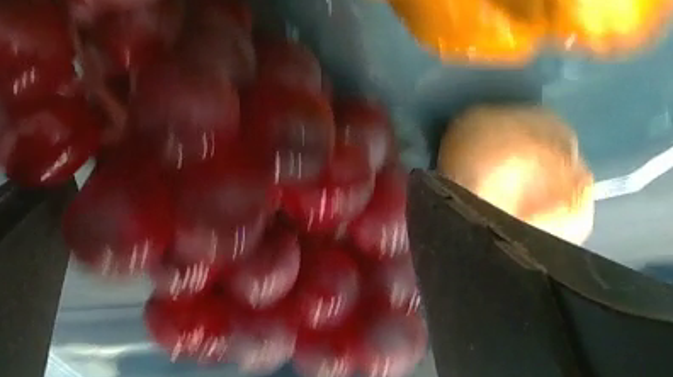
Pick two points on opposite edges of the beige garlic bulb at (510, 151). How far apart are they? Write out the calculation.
Physical size ≈ 4.2 cm
Edge pixels: (454, 121), (591, 195)
Apparent size = √((591 - 454)² + (195 - 121)²) = 156 px
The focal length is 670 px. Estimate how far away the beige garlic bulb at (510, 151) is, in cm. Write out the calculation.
Depth = focal length · physical size / apparent size = 670 · 4.2 / 156 = 18.0 cm
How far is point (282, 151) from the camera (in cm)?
12.9
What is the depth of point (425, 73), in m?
0.195
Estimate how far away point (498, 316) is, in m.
0.094
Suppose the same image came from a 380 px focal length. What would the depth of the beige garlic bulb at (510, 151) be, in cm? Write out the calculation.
Depth = focal length · physical size / apparent size = 380 · 4.2 / 156 = 10.2 cm
